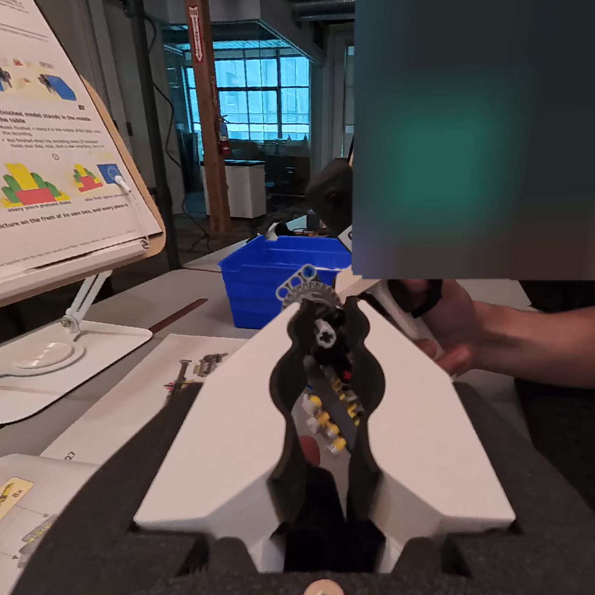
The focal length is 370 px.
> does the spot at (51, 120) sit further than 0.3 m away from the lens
Yes.
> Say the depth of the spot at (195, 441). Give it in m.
Approx. 0.077 m.
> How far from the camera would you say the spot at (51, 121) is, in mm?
Approx. 465 mm.
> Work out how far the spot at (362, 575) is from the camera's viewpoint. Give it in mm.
Approx. 47 mm.
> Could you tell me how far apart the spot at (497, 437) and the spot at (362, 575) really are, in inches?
Approx. 1.7 in.
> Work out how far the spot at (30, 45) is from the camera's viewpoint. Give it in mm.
Approx. 478 mm.
